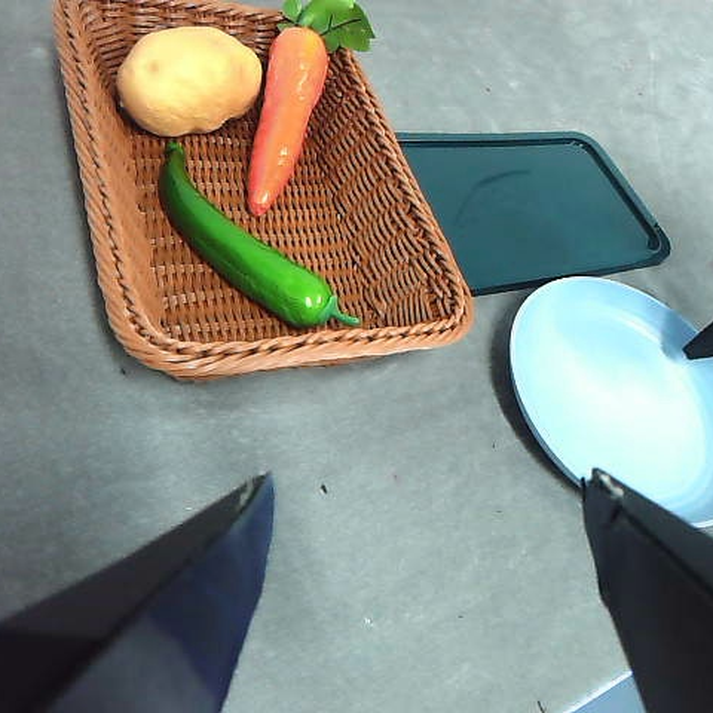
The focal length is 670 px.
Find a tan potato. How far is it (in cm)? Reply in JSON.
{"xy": [189, 80], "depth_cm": 40.7}
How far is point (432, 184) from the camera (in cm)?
52.9
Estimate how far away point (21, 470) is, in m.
0.308
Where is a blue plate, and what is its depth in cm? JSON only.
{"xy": [645, 432], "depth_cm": 47.4}
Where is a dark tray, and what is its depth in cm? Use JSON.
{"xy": [532, 207], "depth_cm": 56.4}
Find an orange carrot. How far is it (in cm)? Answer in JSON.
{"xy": [287, 110], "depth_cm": 43.5}
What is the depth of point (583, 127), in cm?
67.0
